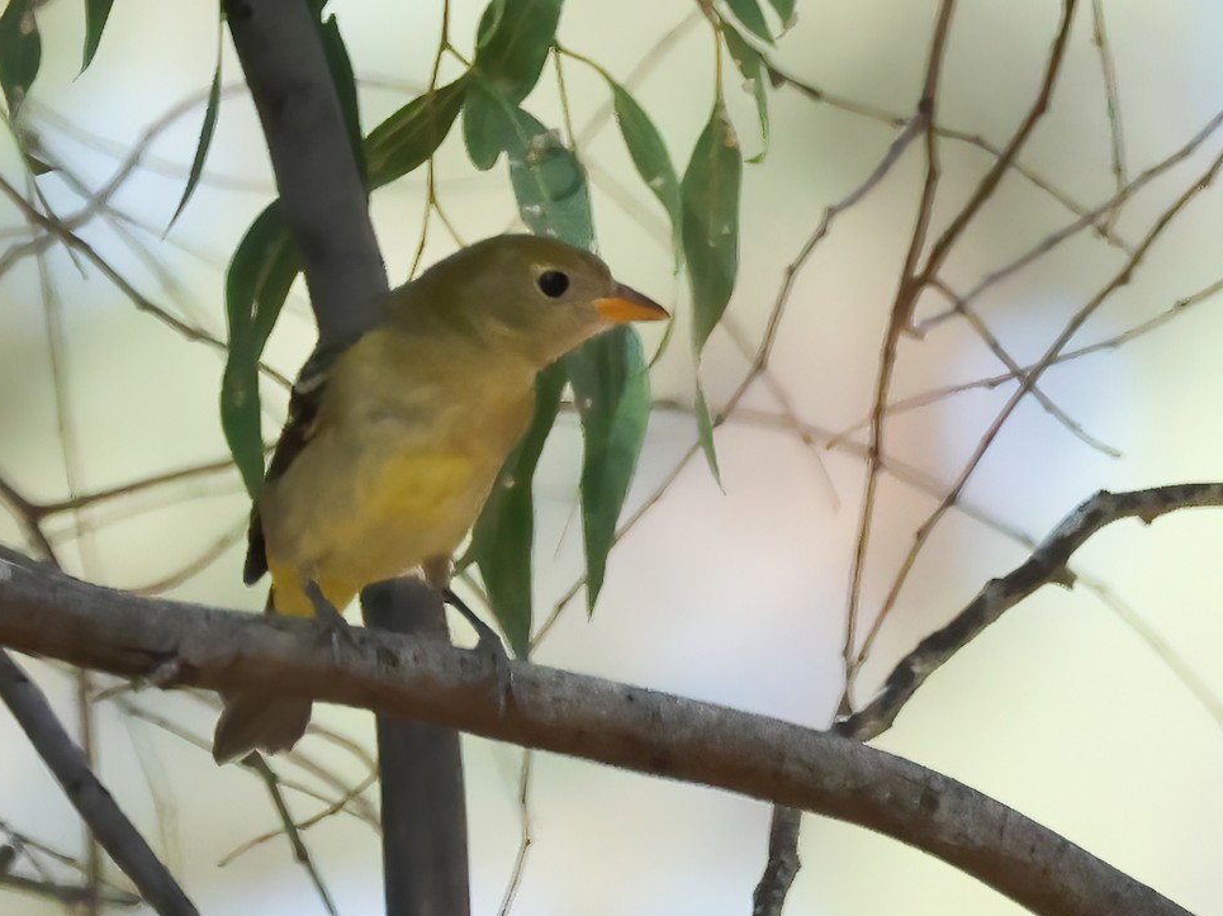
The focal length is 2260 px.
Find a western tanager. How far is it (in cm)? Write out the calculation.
Location: (411, 436)
Edge pixels: (214, 755), (557, 245)
Apparent size = √((557 - 214)² + (755 - 245)²) = 615 px
True size ≈ 14.8 cm
Distance from the camera = focal length × true size / apparent size = 2260 × 14.8 / 615 = 54.4 cm
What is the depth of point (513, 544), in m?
0.555
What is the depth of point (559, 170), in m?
0.519
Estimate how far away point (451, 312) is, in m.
0.554
